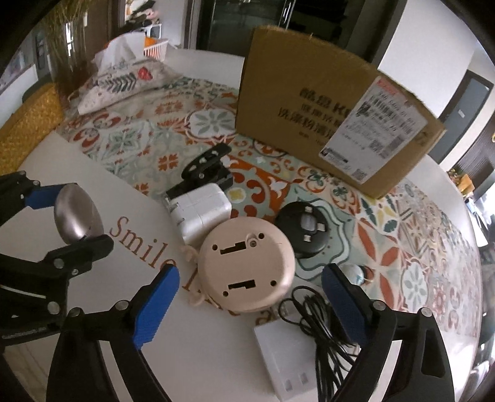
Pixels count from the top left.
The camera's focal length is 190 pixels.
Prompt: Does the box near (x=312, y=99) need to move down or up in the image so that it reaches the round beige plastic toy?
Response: down

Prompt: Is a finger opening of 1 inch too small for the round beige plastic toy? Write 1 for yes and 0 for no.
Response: 1

